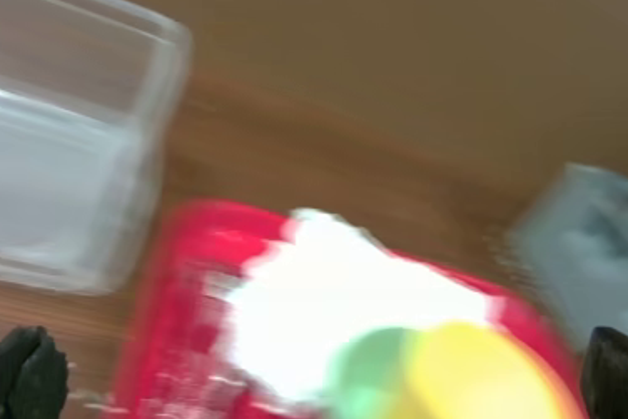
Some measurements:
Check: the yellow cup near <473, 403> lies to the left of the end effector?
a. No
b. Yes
a

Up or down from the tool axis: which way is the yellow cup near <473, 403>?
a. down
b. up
a

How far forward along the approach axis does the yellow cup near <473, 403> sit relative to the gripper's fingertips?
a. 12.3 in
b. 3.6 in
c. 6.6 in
b

